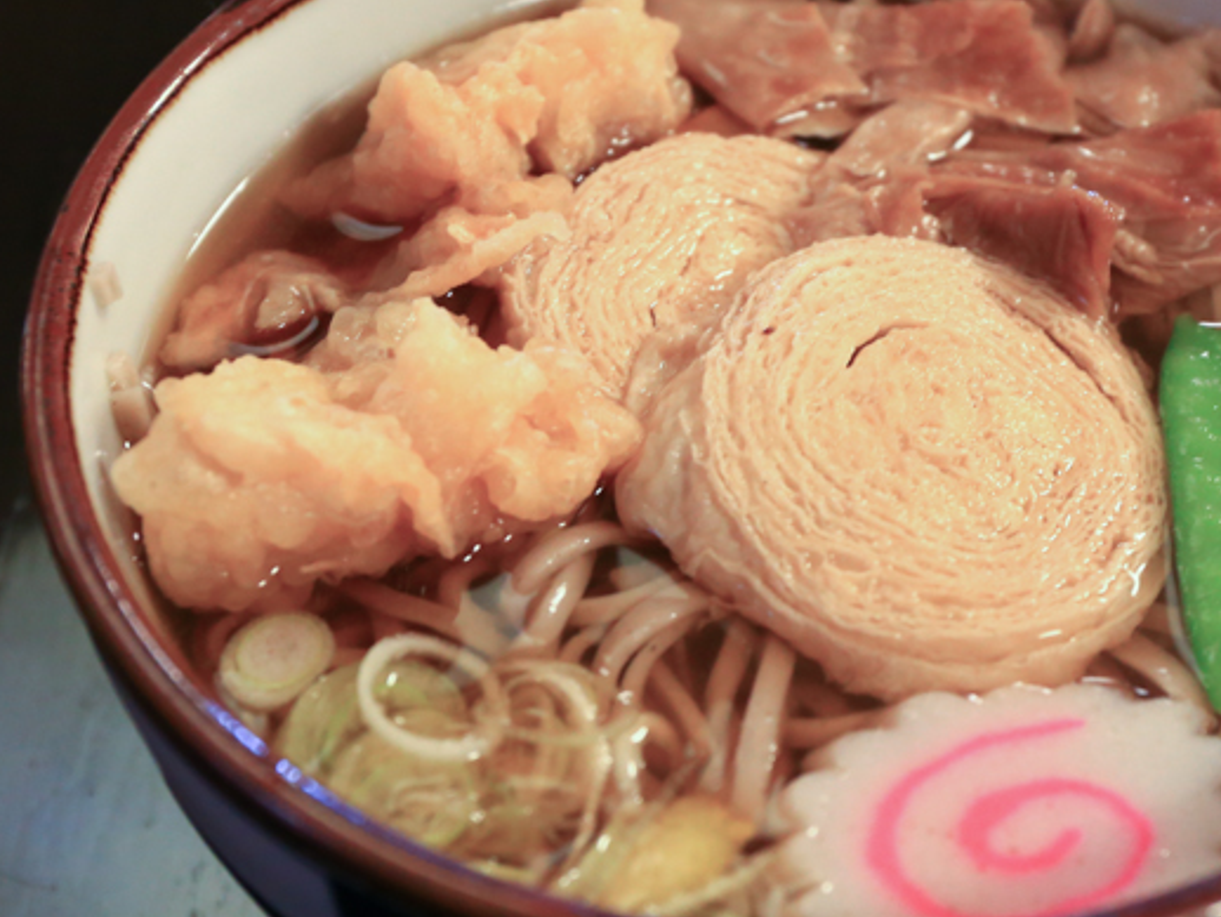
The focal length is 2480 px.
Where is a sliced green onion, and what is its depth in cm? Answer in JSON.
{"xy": [394, 729], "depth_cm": 26.9}
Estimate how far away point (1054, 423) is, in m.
0.302
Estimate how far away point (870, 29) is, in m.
0.354
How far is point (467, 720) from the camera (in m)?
0.275
